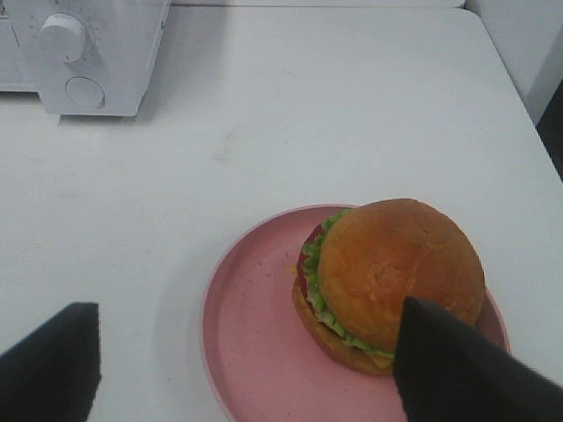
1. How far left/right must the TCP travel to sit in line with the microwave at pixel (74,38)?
Something like 13.8 cm left.
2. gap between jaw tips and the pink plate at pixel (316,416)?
My estimate: 25.4 cm.
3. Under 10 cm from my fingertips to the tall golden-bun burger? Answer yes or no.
no
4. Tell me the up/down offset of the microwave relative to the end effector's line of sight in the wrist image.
Offset is 4.5 cm up.
